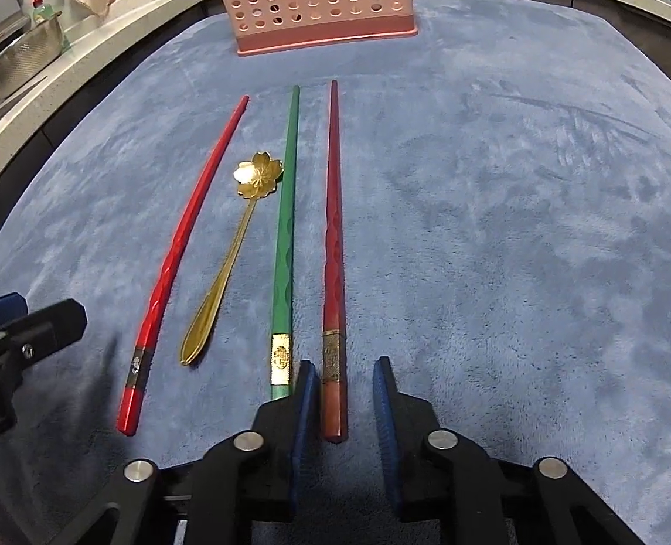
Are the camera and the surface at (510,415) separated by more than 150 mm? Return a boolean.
False
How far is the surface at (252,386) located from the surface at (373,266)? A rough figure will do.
69 mm
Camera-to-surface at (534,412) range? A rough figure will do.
105 mm
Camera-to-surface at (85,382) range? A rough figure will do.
143 mm
